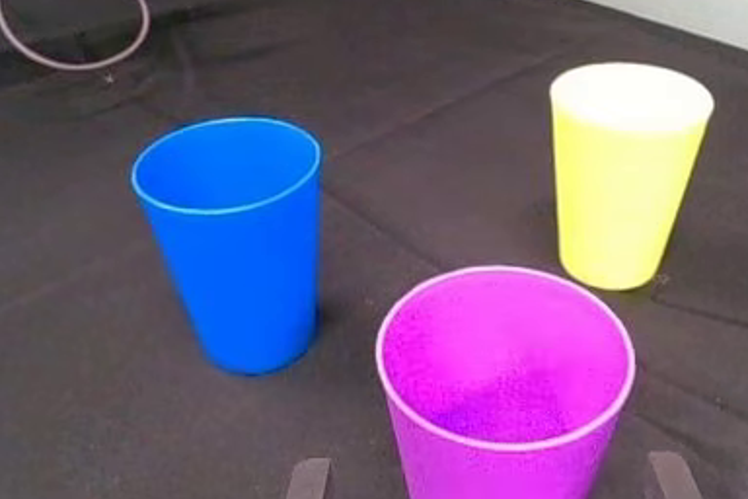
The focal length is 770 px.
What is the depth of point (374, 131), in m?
0.453
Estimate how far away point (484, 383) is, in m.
0.234
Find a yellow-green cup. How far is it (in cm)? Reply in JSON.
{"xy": [608, 234], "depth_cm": 31.4}
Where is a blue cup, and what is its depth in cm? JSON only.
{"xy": [226, 190], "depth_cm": 30.0}
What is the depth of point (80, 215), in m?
0.381
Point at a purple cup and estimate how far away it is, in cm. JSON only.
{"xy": [503, 361], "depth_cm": 23.0}
